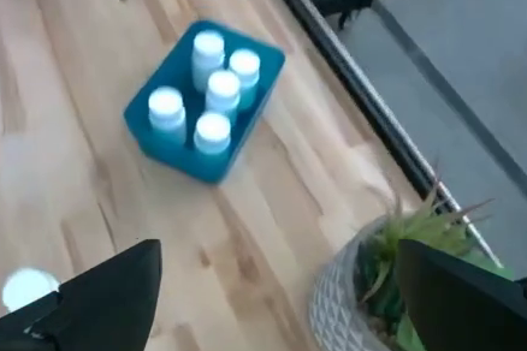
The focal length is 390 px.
(1) Down or up in the picture: which way must the bottle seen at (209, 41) go to end up at the spiky green plant?
Solution: down
(2) From the camera's view, does the gripper sit left or right of the bottle?
Solution: right
(3) Considering only horizontal position, should the spiky green plant be moved right or left to be centred in the frame?
Solution: left
(4) To end up at the spiky green plant, does the bottle have to move farther from the camera or closer to it?
Solution: closer
